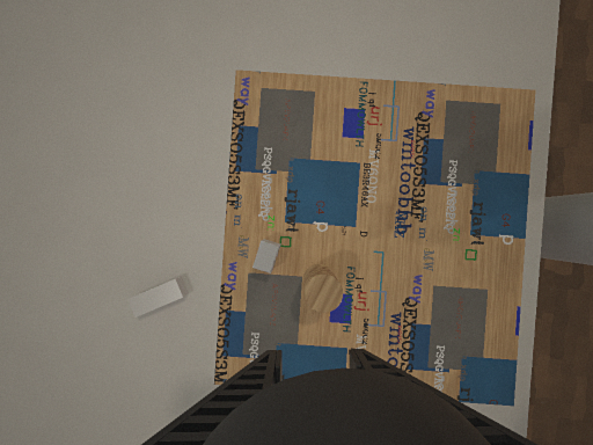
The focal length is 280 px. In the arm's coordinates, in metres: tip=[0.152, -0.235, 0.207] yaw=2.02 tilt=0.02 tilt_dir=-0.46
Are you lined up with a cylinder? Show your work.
Cylinder: at (322, 289)
Going straight down, the gripper lands at: (306, 292)
Error right in the picture ≈ 0.015 m
Error up in the picture ≈ 0.003 m
Picture right, in the arm's axes = (cos(yaw), sin(yaw)) = (cos(2.02), sin(2.02)) = (-0.434, 0.901)
Picture up, in the arm's axes = (-sin(yaw), cos(yaw)) = (-0.901, -0.434)
Move = error right * picture right + error up * picture up = 0.015 * (-0.434, 0.901) + 0.003 * (-0.901, -0.434) = (-0.009, 0.012) m
New position = tip + move = (0.152, -0.235) + (-0.009, 0.012) = (0.143, -0.223) m
Distance to move = sqrt((-0.009)^2 + 0.012^2) = 0.015 m
Lined up (within 0.02 m)? 0.015 < 0.02, so yes
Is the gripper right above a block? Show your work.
Block: at (266, 255)
Going straight down, the gripper lands at: (306, 292)
Error right in the picture ≈ -0.040 m
Error up in the picture ≈ 0.030 m
Picture right, in the arm's axes = (cos(yaw), sin(yaw)) = (cos(2.02), sin(2.02)) = (-0.434, 0.901)
Picture up, in the arm's axes = (-sin(yaw), cos(yaw)) = (-0.901, -0.434)
Move = error right * picture right + error up * picture up = -0.040 * (-0.434, 0.901) + 0.030 * (-0.901, -0.434) = (-0.010, -0.049) m
New position = tip + move = (0.152, -0.235) + (-0.010, -0.049) = (0.142, -0.284) m
Distance to move = sqrt((-0.010)^2 + (-0.049)^2) = 0.050 m
Lined up (within 0.02 m)? 0.050 >= 0.02, so no
